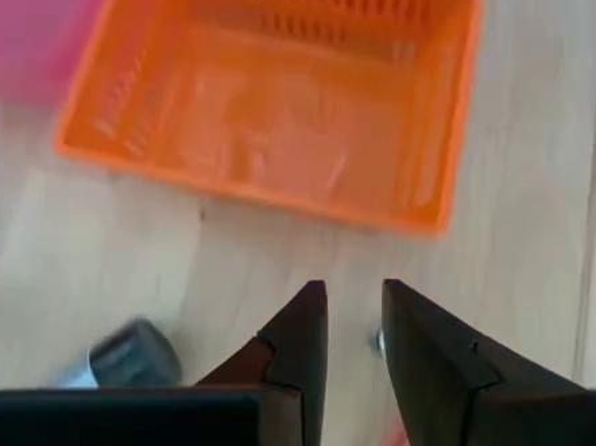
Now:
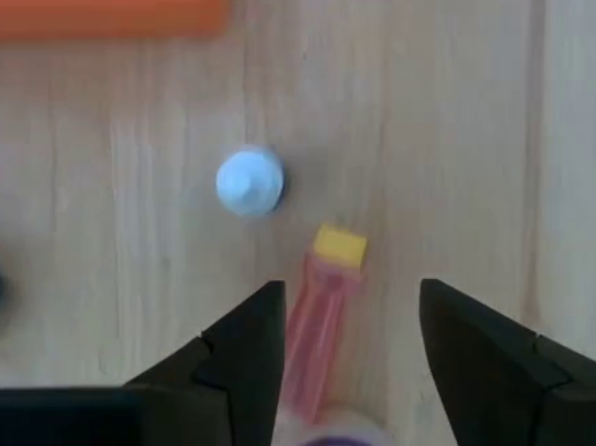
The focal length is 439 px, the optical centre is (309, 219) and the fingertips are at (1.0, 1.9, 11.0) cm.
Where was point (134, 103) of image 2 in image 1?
[312, 262]
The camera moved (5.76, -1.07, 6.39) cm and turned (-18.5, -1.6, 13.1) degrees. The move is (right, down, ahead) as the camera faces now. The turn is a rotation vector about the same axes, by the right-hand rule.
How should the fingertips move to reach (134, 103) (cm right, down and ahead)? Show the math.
Match in image 1: (312, 262)
Lens distortion: small
Corrected for the turn = (312, 262) rotated by (18.5, 1.6, -13.1) degrees = (318, 116)
Disparity in x = 318 − 134 = 184 px
Pixels from centre = 318 − 309 = 9 px
Depth = (focal length × move right − pixels from centre × move ahead) ÷ disparity = (439 × 5.76 − 9 × 6.39) ÷ 184 = (2528.64 − 57.51) ÷ 184 = 2471.13 ÷ 184 = 13.4 cm
Right of the camera = (x − centre x) × depth ÷ focal length = (134 − 309) × 13.4 ÷ 439 = -5.3 cm
Down from the camera = (y − centre y) × depth ÷ focal length = (103 − 219) × 13.4 ÷ 439 = -3.5 cm
From the fingertips = (right, down, depth) − fingertips = (-5.3, -3.5, 13.4) − (1.0, 1.9, 11.0) = (-6.3, -5.4, 2.4) cm
Between the fingers? no
